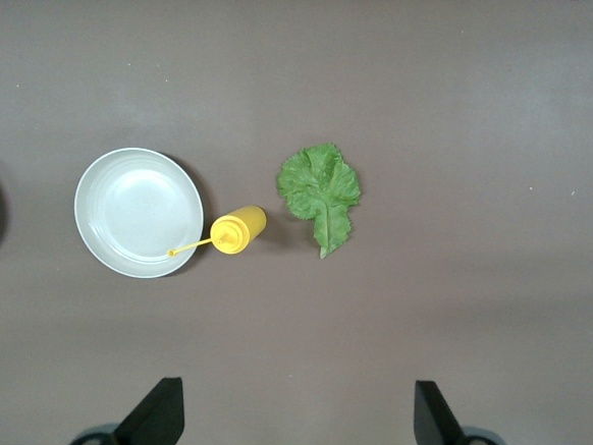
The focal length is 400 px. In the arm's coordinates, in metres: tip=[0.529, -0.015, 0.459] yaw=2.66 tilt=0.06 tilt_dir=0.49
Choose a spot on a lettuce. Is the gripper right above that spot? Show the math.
Lettuce: at (321, 190)
Going straight down, the gripper lands at: (328, 237)
Error right in the image ≈ -0.010 m
Error up in the image ≈ 0.069 m
Image right, in the arm's axes = (cos(yaw), sin(yaw)) = (cos(2.66), sin(2.66)) = (-0.886, 0.463)
Image up, in the arm's axes = (-sin(yaw), cos(yaw)) = (-0.463, -0.886)
Move = error right × image right + error up × image up = -0.010 × (-0.886, 0.463) + 0.069 × (-0.463, -0.886) = (-0.023, -0.066) m
Goal = tip + move = (0.529, -0.015) + (-0.023, -0.066) = (0.506, -0.081) m
Length of the move = √((-0.023)² + (-0.066)²) = 0.070 m
Lined up (within 0.02 m)? 0.070 ≥ 0.02, so no
